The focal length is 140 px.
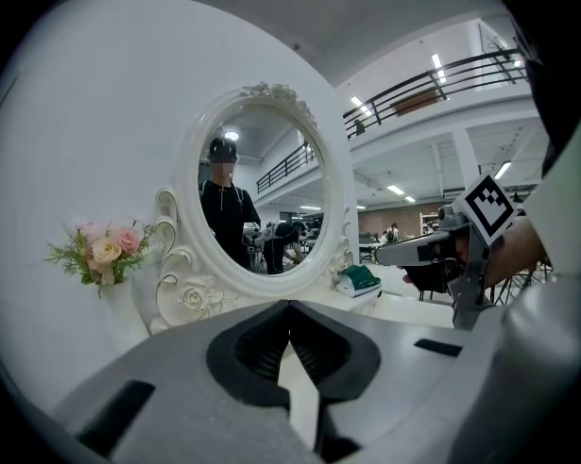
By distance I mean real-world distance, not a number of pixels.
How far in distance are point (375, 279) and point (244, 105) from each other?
0.74 metres

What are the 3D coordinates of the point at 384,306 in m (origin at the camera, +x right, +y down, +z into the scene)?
(0.380, 0.305, 0.482)

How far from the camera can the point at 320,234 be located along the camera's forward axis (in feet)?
1.77

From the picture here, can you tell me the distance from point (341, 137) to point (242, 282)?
0.80m

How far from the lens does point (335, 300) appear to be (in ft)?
1.42

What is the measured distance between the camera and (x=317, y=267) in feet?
1.53

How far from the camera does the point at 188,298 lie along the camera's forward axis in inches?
9.64

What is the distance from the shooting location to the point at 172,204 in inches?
9.53

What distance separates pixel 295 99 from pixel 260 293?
0.66m

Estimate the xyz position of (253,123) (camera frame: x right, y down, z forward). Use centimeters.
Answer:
(-11.8, -35.3, 38.6)

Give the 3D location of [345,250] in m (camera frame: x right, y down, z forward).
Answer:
(0.225, 0.076, 0.564)

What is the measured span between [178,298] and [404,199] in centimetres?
616.9

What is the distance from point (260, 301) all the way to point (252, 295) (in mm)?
33

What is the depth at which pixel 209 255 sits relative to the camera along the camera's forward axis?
280 mm

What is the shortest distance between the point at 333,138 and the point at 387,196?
4.90m

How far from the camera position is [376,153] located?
225.9 cm

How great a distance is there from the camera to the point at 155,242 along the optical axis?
22.9cm

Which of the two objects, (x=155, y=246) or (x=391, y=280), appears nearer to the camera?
(x=155, y=246)

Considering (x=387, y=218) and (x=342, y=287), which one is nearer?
(x=342, y=287)

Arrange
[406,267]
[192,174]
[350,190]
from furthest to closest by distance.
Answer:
[350,190], [192,174], [406,267]

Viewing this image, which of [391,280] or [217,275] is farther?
[391,280]

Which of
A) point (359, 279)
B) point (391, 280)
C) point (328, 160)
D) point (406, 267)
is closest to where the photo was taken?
point (406, 267)

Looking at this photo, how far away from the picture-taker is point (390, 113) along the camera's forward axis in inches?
80.13
